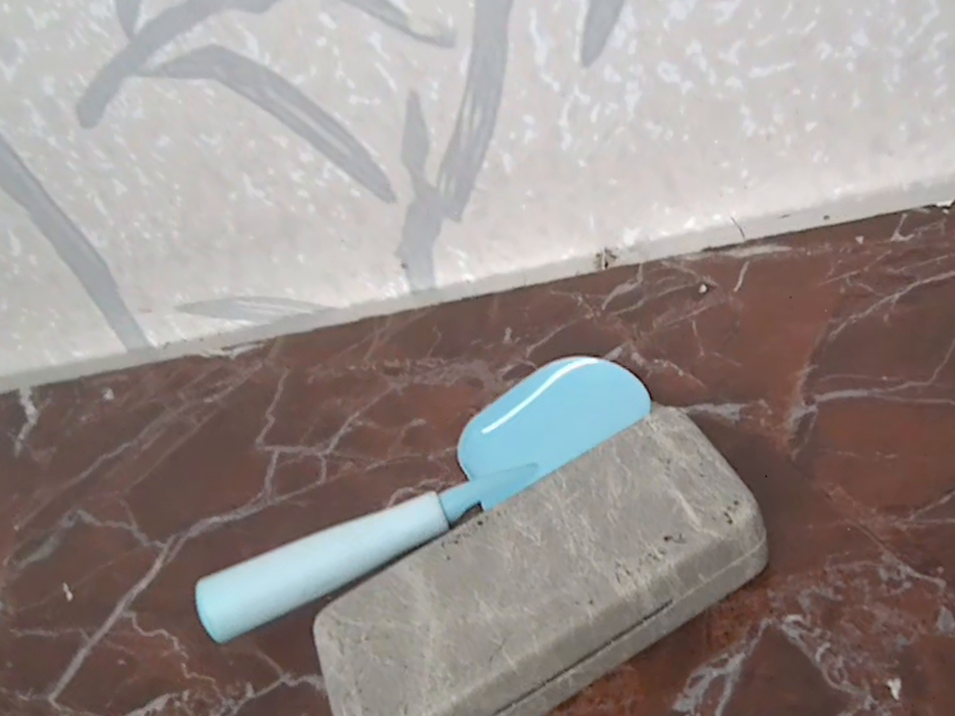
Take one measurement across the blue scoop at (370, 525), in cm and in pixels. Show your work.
Real size ~ 20.0 cm
Edges: (204, 626), (628, 371)
Size in pixels = sqrt((628 - 204)**2 + (626 - 371)**2) = 495 px
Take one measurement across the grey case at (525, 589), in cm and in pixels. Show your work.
Real size ~ 7.1 cm
Edges: (479, 515), (586, 684)
Size in pixels = sqrt((586 - 479)**2 + (684 - 515)**2) = 200 px
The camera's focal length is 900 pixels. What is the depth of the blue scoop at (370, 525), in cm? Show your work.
Distance from the camera = focal length * real size / size in pixels = 900 * 20.0 / 495 = 36.4 cm
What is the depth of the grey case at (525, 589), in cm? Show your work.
Distance from the camera = focal length * real size / size in pixels = 900 * 7.1 / 200 = 31.9 cm
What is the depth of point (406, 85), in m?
0.47
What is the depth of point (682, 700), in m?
0.31
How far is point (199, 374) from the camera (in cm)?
52.3
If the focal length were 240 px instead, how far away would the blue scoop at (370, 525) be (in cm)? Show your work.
Distance from the camera = focal length * real size / size in pixels = 240 * 20.0 / 495 = 9.7 cm
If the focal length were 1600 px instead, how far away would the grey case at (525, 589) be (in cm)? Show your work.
Distance from the camera = focal length * real size / size in pixels = 1600 * 7.1 / 200 = 56.8 cm
